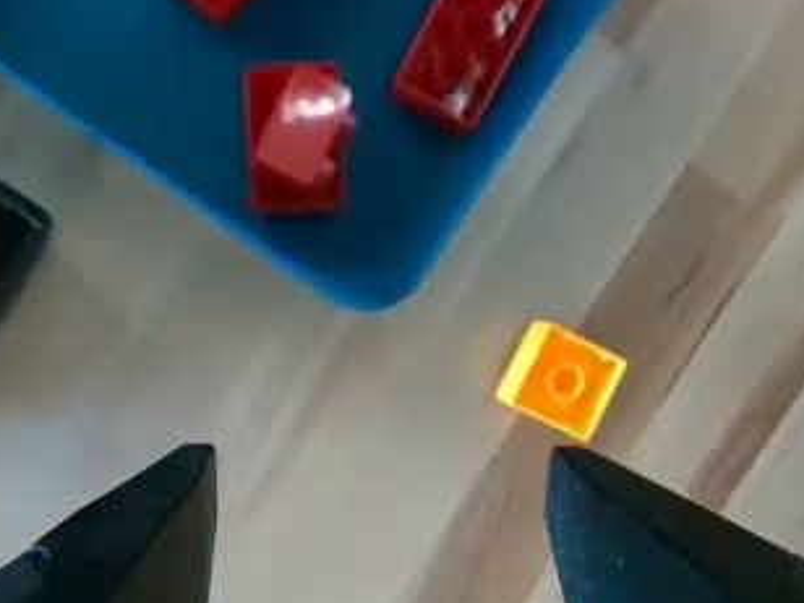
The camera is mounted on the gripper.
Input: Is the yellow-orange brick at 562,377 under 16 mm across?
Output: No.
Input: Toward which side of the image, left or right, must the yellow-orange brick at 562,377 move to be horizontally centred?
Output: left
